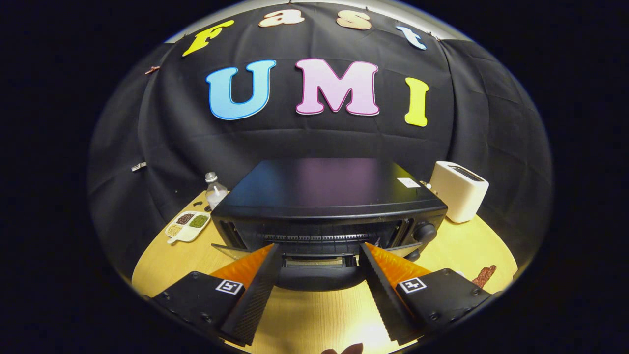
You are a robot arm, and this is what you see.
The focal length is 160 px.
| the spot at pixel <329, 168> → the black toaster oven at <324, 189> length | 9 centimeters |
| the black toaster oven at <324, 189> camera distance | 23 centimeters |
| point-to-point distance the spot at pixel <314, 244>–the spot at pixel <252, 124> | 59 centimeters |
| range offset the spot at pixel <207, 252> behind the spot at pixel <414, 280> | 23 centimeters |
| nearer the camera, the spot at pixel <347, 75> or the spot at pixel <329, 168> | The spot at pixel <329, 168> |
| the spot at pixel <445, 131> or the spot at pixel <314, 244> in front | The spot at pixel <314, 244> |
